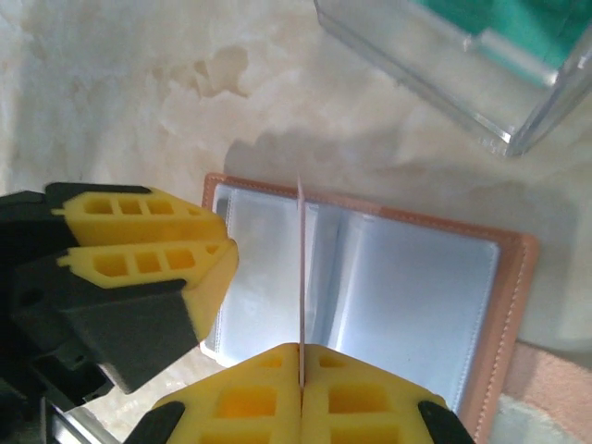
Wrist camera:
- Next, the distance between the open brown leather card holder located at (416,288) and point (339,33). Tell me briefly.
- Around 117 millimetres.
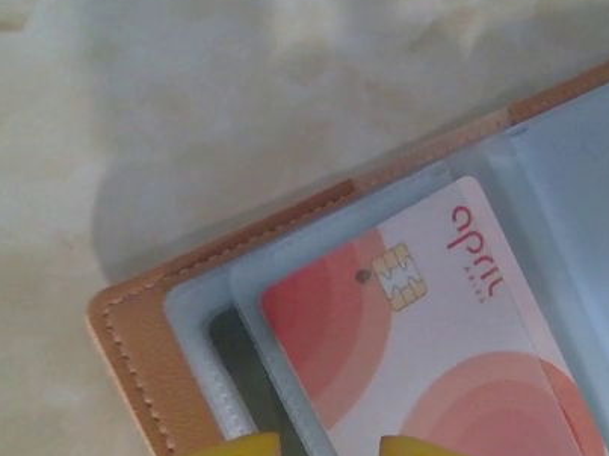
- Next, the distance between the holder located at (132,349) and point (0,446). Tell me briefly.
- Around 26 millimetres.
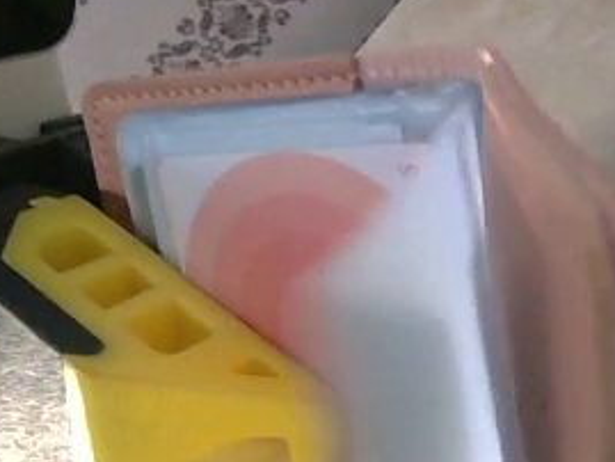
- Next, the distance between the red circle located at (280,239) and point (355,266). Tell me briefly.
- Around 15 millimetres.
